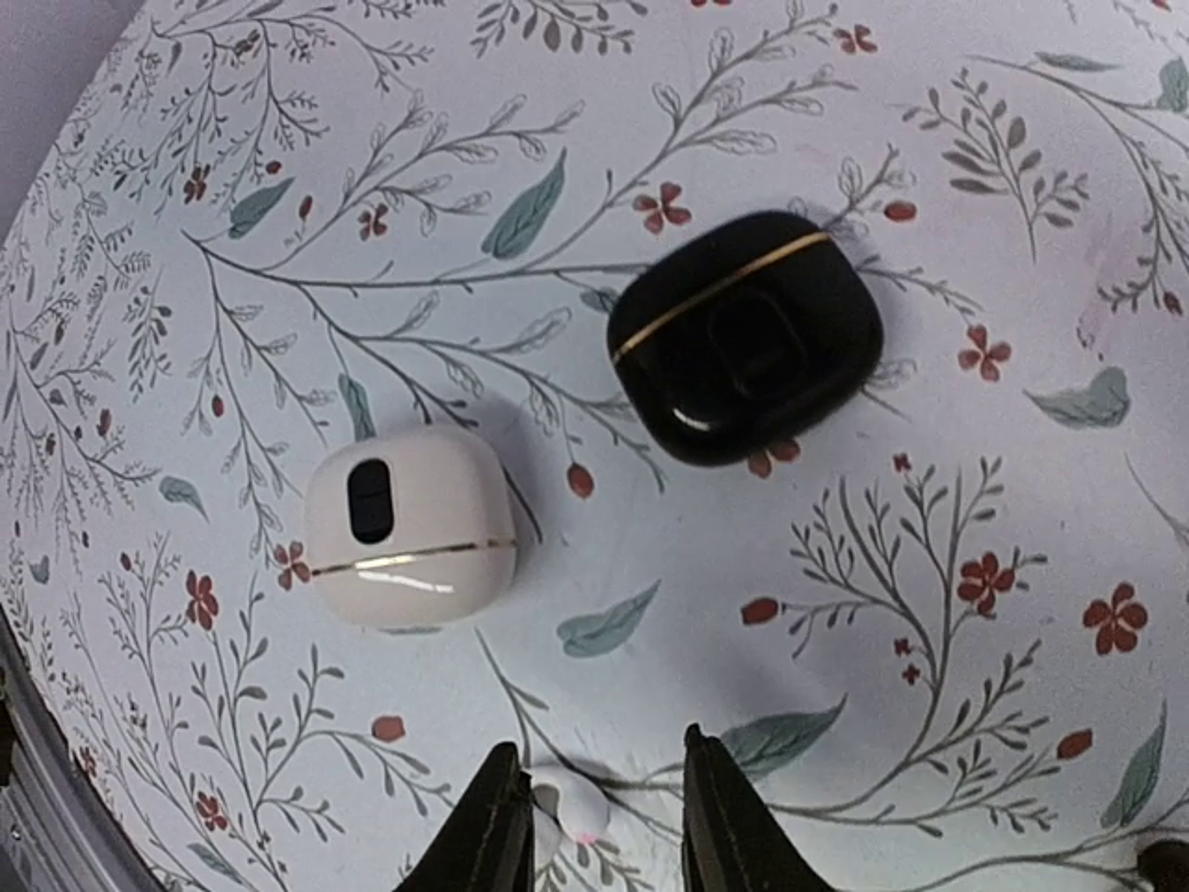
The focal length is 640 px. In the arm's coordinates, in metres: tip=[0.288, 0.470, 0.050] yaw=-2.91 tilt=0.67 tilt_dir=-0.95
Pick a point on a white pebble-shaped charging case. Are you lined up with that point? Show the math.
White pebble-shaped charging case: at (443, 562)
Going straight down, the gripper lands at: (658, 706)
Gap right in the picture ≈ -0.040 m
Gap up in the picture ≈ 0.034 m
Picture right, in the arm's axes = (cos(yaw), sin(yaw)) = (cos(-2.91), sin(-2.91)) = (-0.973, -0.230)
Picture up, in the arm's axes = (-sin(yaw), cos(yaw)) = (0.230, -0.973)
Move = gap right · picture right + gap up · picture up = -0.040 · (-0.973, -0.230) + 0.034 · (0.230, -0.973) = (0.047, -0.024) m
New position = tip + move = (0.288, 0.470) + (0.047, -0.024) = (0.335, 0.446) m
Length of the move = √(0.047² + (-0.024)²) = 0.053 m
Lined up (within 0.02 m)? 0.053 ≥ 0.02, so no
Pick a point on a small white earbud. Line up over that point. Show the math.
Small white earbud: at (584, 809)
Going straight down, the gripper lands at: (658, 706)
Gap right in the picture ≈ -0.019 m
Gap up in the picture ≈ -0.026 m
Picture right, in the arm's axes = (cos(yaw), sin(yaw)) = (cos(-2.91), sin(-2.91)) = (-0.973, -0.230)
Picture up, in the arm's axes = (-sin(yaw), cos(yaw)) = (0.230, -0.973)
Move = gap right · picture right + gap up · picture up = -0.019 · (-0.973, -0.230) + (-0.026) · (0.230, -0.973) = (0.013, 0.030) m
New position = tip + move = (0.288, 0.470) + (0.013, 0.030) = (0.301, 0.500) m
Length of the move = √(0.013² + 0.030²) = 0.033 m
Lined up before moving (within 0.02 m)? 0.033 ≥ 0.02, so no
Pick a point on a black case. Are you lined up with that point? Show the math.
Black case: at (729, 370)
Going straight down, the gripper lands at: (658, 706)
Gap right in the picture ≈ 0.020 m
Gap up in the picture ≈ 0.068 m
Picture right, in the arm's axes = (cos(yaw), sin(yaw)) = (cos(-2.91), sin(-2.91)) = (-0.973, -0.230)
Picture up, in the arm's axes = (-sin(yaw), cos(yaw)) = (0.230, -0.973)
Move = gap right · picture right + gap up · picture up = 0.020 · (-0.973, -0.230) + 0.068 · (0.230, -0.973) = (-0.004, -0.071) m
New position = tip + move = (0.288, 0.470) + (-0.004, -0.071) = (0.284, 0.399) m
Length of the move = √((-0.004)² + (-0.071)²) = 0.071 m
Lined up (within 0.02 m)? 0.071 ≥ 0.02, so no
